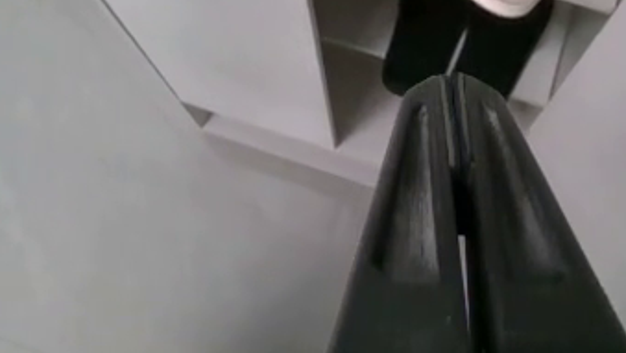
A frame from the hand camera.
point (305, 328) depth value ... 102 centimetres
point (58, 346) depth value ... 107 centimetres
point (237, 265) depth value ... 106 centimetres
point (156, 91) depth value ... 117 centimetres
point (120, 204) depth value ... 111 centimetres
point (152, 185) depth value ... 112 centimetres
